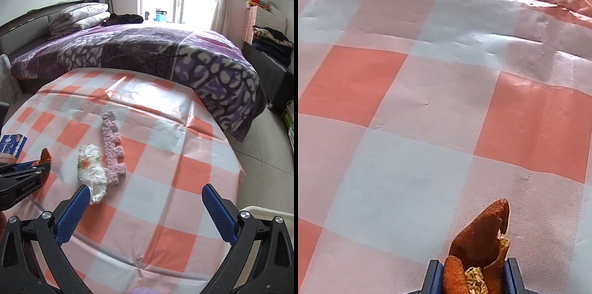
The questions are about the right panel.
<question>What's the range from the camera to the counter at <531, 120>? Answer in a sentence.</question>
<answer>The camera sees the counter at <531, 120> at a depth of 157 millimetres.</answer>
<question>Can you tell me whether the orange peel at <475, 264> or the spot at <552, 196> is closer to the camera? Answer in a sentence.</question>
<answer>The nearer to the camera, of the orange peel at <475, 264> and the spot at <552, 196>, is the orange peel at <475, 264>.</answer>
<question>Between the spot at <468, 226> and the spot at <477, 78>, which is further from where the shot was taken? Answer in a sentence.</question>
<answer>Between the spot at <477, 78> and the spot at <468, 226>, the object deeper in the scene is the spot at <477, 78>.</answer>
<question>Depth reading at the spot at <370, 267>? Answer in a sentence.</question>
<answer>The spot at <370, 267> lies at roughly 127 millimetres from the camera.</answer>
